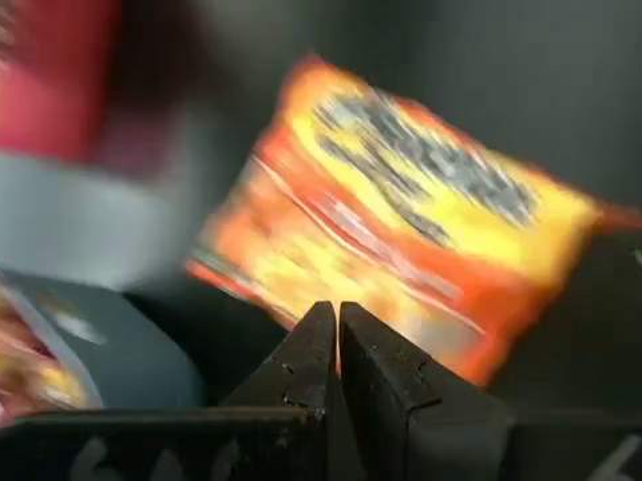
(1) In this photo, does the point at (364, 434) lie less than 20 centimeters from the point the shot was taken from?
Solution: Yes.
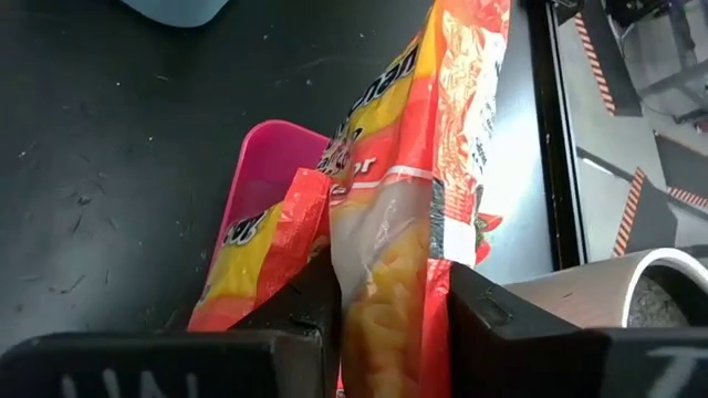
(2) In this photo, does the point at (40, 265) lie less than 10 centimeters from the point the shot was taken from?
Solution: No.
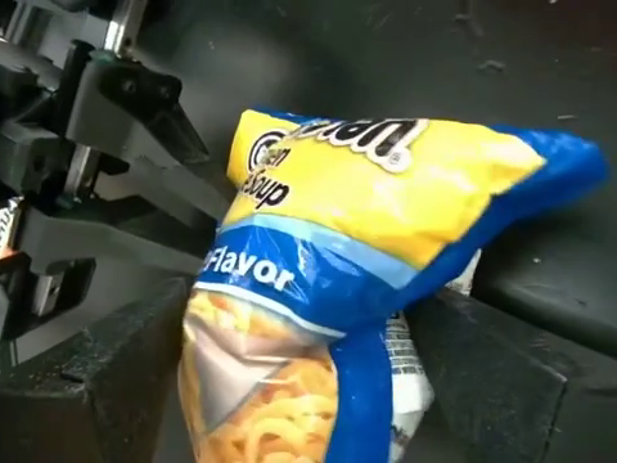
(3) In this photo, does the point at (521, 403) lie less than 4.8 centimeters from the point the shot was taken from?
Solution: No.
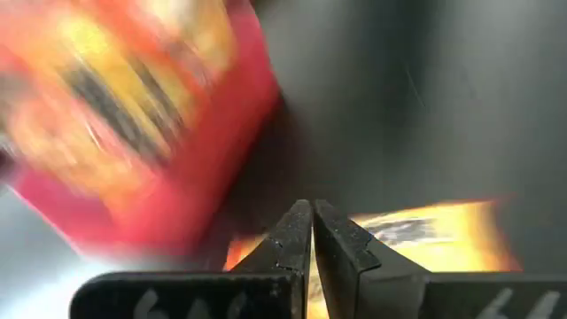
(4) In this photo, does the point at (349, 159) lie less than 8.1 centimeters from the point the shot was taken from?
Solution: No.
